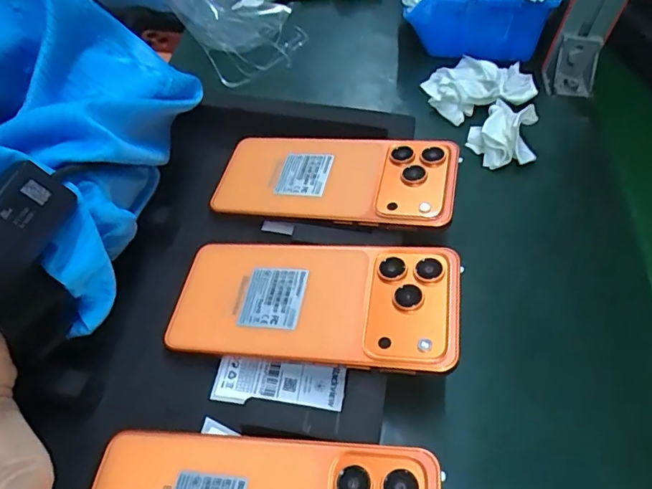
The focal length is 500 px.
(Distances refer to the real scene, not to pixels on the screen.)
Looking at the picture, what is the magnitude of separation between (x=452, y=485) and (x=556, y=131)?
290 mm

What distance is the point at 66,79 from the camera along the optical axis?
0.261m

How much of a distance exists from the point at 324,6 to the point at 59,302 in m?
0.407

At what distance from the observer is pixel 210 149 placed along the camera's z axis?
0.375m

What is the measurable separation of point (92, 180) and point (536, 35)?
1.383ft

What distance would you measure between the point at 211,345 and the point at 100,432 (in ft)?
0.235

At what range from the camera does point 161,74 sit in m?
0.308

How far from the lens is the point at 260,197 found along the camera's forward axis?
34.2 centimetres

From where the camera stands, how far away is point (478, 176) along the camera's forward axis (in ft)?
1.285

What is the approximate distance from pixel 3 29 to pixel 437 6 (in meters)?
0.330

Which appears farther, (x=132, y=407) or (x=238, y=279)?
(x=238, y=279)

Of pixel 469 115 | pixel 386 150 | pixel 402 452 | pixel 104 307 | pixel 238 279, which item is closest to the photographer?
pixel 402 452

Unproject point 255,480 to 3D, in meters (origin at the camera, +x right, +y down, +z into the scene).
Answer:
(-0.032, 0.109, 0.231)

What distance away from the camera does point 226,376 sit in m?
0.282

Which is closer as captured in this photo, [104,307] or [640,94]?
[104,307]

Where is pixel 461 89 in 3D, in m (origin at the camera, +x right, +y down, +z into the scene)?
(0.113, -0.129, 0.417)

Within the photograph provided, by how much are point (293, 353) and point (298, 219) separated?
0.315ft

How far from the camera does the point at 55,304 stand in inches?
9.86

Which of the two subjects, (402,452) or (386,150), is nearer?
(402,452)

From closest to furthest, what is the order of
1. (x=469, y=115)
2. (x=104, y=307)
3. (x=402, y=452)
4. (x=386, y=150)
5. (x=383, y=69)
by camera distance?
(x=402, y=452), (x=104, y=307), (x=386, y=150), (x=469, y=115), (x=383, y=69)

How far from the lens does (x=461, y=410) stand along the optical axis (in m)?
0.287

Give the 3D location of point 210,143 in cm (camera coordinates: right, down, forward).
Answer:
(-8.7, -7.6, 37.6)

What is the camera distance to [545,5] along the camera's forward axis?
1.397 ft
